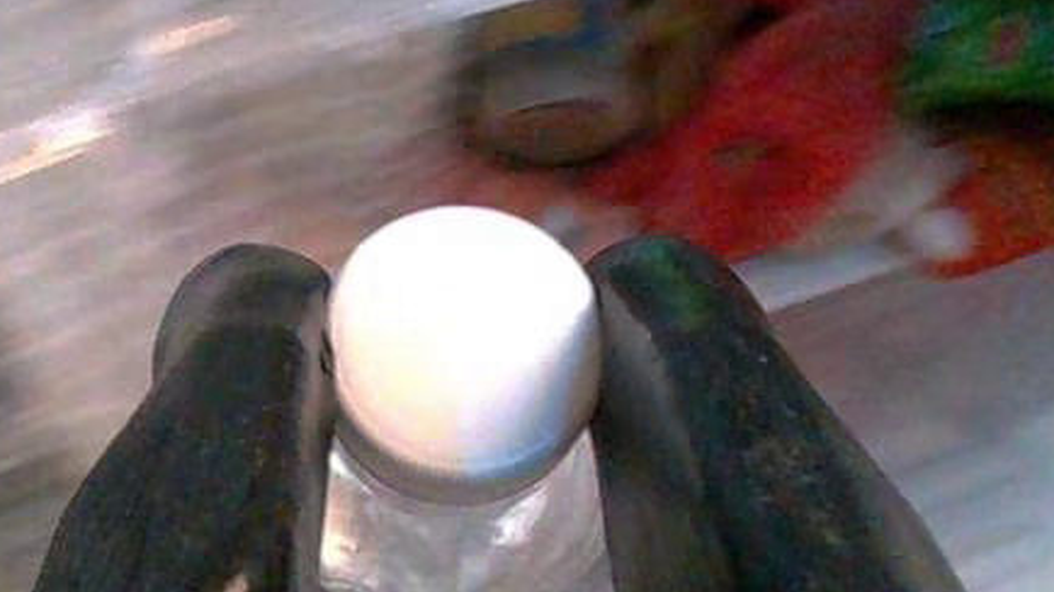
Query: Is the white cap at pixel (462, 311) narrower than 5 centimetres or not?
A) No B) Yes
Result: B
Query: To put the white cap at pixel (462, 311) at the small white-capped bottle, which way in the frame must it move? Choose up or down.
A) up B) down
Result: B
